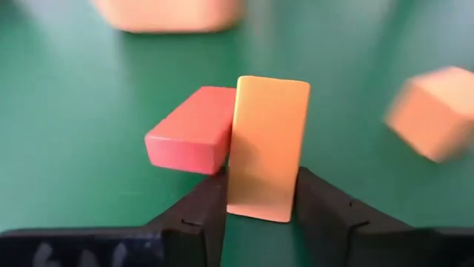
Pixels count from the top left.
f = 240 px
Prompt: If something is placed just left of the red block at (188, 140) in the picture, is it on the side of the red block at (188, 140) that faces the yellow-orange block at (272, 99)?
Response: no

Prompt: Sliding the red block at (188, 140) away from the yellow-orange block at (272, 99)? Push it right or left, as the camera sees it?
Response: left

